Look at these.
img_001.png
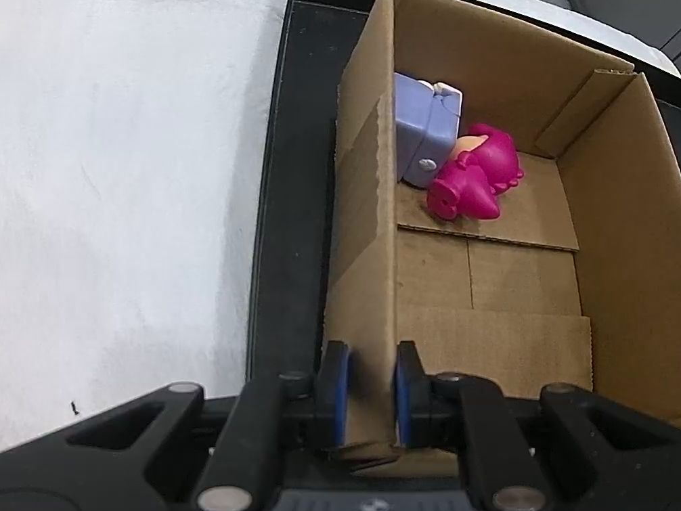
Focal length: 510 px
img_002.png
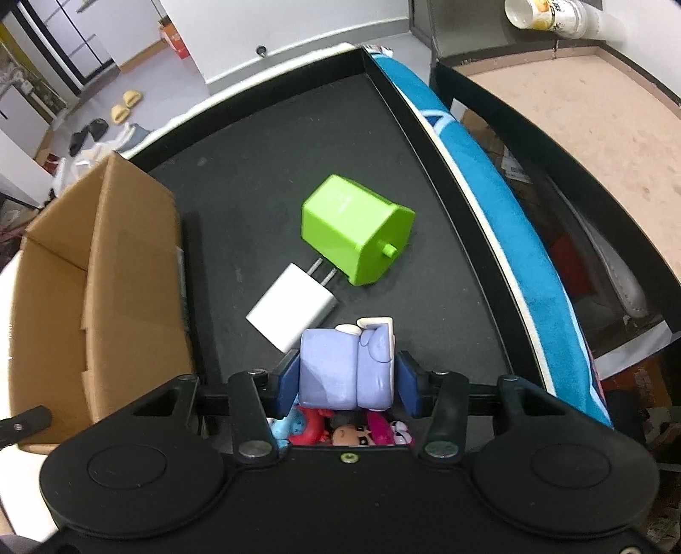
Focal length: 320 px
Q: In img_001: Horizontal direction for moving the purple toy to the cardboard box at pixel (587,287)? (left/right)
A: Right
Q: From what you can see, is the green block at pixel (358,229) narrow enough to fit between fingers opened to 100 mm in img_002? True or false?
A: True
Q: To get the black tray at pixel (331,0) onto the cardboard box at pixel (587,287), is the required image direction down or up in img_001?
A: Down
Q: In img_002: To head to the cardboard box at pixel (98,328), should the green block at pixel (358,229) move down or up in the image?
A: Down
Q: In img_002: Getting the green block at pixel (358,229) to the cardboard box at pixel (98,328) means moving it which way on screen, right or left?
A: Left
